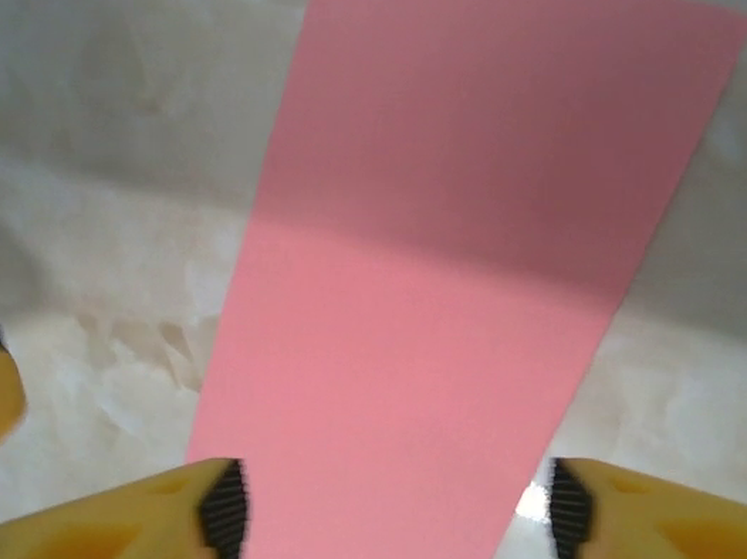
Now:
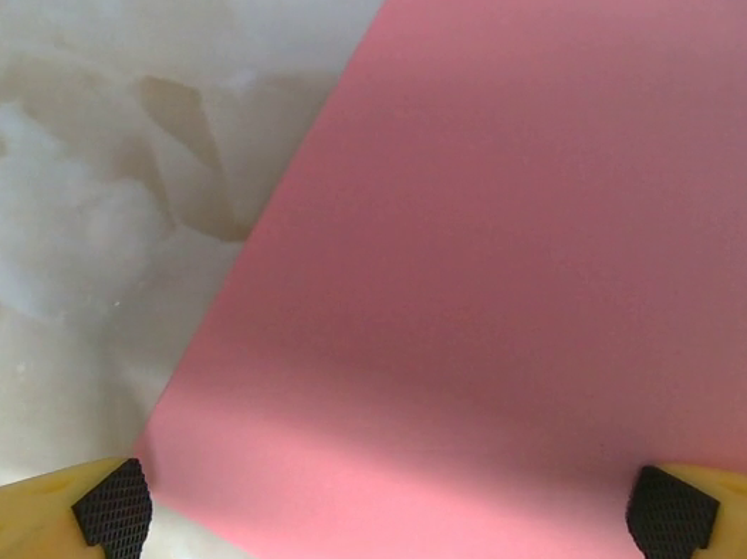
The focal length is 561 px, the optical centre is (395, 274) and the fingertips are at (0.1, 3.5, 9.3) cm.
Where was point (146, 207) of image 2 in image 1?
[168, 379]
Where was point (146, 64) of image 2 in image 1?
[161, 317]
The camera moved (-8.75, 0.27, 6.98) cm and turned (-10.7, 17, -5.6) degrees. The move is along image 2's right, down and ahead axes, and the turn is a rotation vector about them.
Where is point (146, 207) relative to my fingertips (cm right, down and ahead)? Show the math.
Same point in image 1: (168, 379)
Lens distortion: small
With the camera's turn undone = (168, 379) rotated by (10.7, -17, 5.6) degrees = (-60, 247)
Disparity in x = -60 - 146 = -206 px
Pixels from centre = -60 - 395 = -455 px
Depth = (focal length * move right - pixels from centre * move ahead) / disparity = (561 * (-8.75) - (-455) * 6.98) / (-206) = (-4908.75 - (-3175.9)) / (-206) = -1732.85 / (-206) = 8.4 cm
Right of the camera = (x - centre x) * depth / focal length = (146 - 395) * 8.4 / 561 = -3.7 cm
Down from the camera = (y - centre y) * depth / focal length = (207 - 274) * 8.4 / 561 = -1.0 cm
Offset = (right, down, depth) - fingertips = (-3.7, -1.0, 8.4) - (0.1, 3.5, 9.3) = (-3.8, -4.5, -0.9) cm
If I closed now, would that point be between the fingertips? no
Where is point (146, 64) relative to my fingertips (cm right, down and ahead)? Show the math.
Same point in image 1: (161, 317)
Lens distortion: small
With the camera's turn undone = (161, 317) rotated by (10.7, -17, 5.6) degrees = (-71, 172)
Disparity in x = -71 - 146 = -217 px
Pixels from centre = -71 - 395 = -466 px
Depth = (focal length * move right - pixels from centre * move ahead) / disparity = (561 * (-8.75) - (-466) * 6.98) / (-217) = (-4908.75 - (-3252.68)) / (-217) = -1656.07 / (-217) = 7.6 cm
Right of the camera = (x - centre x) * depth / focal length = (146 - 395) * 7.6 / 561 = -3.4 cm
Down from the camera = (y - centre y) * depth / focal length = (64 - 274) * 7.6 / 561 = -2.8 cm
Offset = (right, down, depth) - fingertips = (-3.4, -2.8, 7.6) - (0.1, 3.5, 9.3) = (-3.5, -6.3, -1.7) cm
If I closed now, would that point be between the fingertips? no
